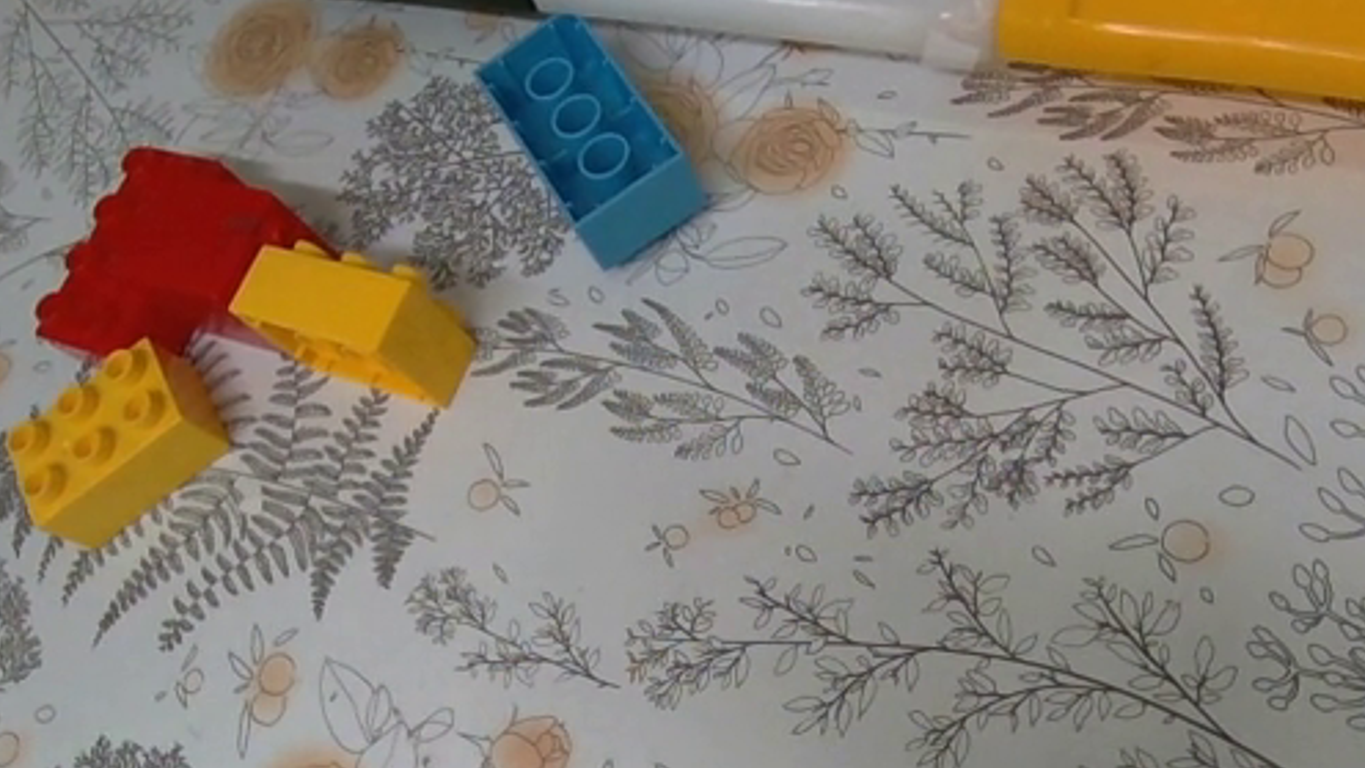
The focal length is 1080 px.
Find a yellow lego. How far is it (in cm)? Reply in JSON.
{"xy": [136, 430], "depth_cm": 27.2}
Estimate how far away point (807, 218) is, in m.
0.263
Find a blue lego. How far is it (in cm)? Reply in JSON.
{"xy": [595, 136], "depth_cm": 26.3}
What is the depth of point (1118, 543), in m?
0.218
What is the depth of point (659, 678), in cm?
23.5
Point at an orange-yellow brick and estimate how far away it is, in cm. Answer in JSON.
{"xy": [367, 326], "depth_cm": 24.7}
